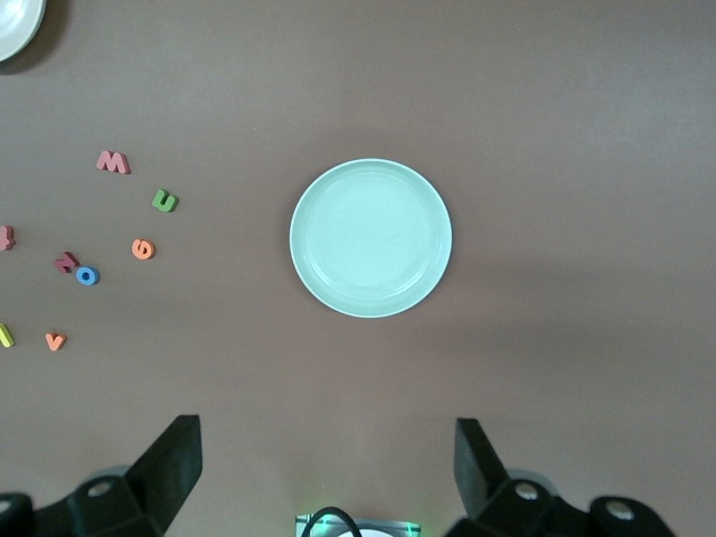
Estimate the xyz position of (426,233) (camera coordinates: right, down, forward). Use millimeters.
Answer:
(83, -46, 544)

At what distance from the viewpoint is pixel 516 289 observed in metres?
0.57

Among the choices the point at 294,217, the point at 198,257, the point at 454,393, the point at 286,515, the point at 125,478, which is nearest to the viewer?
the point at 125,478

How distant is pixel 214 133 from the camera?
0.53 meters

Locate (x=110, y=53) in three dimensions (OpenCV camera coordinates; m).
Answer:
(-0.294, -0.255, 0.503)

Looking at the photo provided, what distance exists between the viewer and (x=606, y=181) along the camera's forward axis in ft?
1.74

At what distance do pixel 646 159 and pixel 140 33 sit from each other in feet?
2.03

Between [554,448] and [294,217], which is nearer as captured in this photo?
[294,217]

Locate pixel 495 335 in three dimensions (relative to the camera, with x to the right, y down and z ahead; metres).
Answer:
(0.181, 0.088, 0.585)

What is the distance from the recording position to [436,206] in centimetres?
52.1

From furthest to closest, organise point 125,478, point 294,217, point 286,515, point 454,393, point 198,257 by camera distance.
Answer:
point 286,515 > point 454,393 > point 198,257 > point 294,217 > point 125,478

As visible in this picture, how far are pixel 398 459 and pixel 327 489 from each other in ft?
0.40

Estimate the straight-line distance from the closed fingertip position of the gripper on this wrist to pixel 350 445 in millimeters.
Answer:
513

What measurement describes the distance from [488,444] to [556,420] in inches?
22.50

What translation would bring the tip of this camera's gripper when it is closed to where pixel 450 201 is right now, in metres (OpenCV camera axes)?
(0.122, -0.145, 0.377)

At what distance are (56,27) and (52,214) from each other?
0.22m

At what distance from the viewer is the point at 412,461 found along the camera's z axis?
0.64 meters

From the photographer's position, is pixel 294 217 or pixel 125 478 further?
pixel 294 217

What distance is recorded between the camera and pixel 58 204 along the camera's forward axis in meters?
0.55

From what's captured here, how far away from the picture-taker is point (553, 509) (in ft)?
0.33

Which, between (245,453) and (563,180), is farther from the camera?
(245,453)

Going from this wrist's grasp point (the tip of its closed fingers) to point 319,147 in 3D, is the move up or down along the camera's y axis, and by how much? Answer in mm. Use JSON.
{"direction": "up", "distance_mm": 210}

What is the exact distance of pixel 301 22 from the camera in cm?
49.1

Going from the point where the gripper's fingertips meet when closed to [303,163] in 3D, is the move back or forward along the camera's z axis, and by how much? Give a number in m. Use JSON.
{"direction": "forward", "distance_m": 0.369}

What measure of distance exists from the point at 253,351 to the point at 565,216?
449mm

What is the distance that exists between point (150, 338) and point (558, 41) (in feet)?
2.10

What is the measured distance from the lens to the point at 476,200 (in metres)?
0.54
